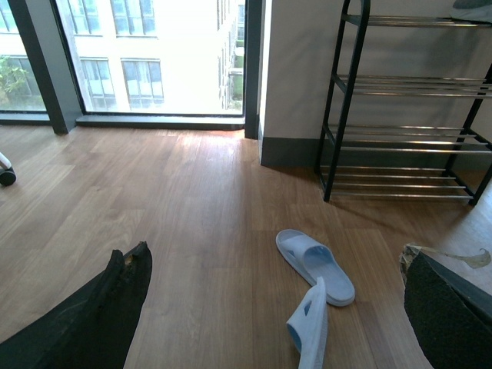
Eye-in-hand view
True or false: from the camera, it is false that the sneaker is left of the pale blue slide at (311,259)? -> true
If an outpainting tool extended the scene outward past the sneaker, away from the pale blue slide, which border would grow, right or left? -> right
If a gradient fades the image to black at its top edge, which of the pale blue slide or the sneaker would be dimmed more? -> the sneaker
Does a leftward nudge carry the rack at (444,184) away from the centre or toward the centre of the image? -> toward the centre
